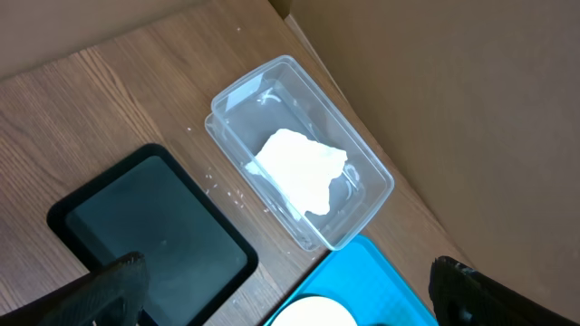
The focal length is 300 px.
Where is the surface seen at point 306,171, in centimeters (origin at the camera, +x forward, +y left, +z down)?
(56.0, -2.8, 1.5)

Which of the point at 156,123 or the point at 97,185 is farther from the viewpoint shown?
the point at 156,123

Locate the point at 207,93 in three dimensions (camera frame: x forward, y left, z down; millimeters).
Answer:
(570, 163, -136)

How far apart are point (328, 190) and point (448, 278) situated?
0.48m

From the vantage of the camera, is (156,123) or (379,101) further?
(379,101)

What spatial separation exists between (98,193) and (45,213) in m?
0.07

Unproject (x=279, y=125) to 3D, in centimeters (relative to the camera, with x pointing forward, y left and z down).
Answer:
(60.1, 2.6, -7.8)

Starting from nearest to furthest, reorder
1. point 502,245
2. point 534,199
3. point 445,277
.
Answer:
point 445,277
point 534,199
point 502,245

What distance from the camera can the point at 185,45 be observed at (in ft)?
1.90

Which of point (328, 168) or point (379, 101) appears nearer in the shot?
point (328, 168)

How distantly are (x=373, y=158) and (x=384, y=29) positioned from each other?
0.24m

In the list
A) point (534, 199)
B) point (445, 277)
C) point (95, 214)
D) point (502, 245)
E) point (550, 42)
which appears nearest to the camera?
point (445, 277)

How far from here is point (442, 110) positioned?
53.3 centimetres

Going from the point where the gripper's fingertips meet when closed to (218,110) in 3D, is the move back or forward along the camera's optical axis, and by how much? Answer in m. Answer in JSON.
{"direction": "forward", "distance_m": 0.407}

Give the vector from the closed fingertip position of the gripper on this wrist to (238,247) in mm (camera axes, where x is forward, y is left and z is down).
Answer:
(414, 91, 112)

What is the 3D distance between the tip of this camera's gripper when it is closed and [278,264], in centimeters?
46.1

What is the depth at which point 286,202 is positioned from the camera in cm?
50.6

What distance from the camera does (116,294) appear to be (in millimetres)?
78

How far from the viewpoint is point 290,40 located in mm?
678

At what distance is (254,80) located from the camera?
516 mm

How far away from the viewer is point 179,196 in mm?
497

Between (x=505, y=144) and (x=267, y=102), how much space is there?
42.9 cm

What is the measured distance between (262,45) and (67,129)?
401mm

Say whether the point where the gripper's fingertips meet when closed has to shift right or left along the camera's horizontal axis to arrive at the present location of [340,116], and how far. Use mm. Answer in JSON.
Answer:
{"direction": "right", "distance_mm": 89}

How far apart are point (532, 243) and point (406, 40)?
437 mm

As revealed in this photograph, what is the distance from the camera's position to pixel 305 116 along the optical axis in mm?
613

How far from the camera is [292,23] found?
706 mm
